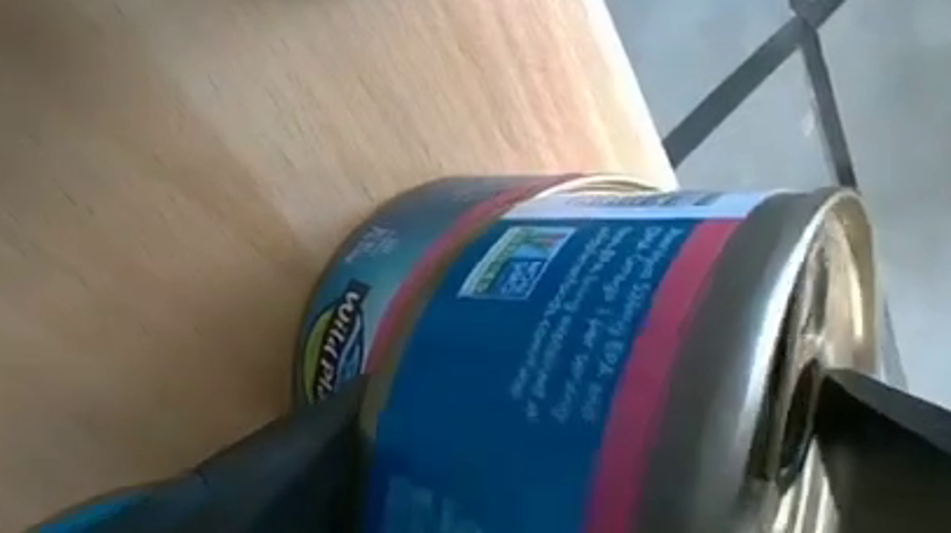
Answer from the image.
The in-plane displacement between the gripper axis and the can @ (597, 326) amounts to 4 mm to the left and 19 mm up.
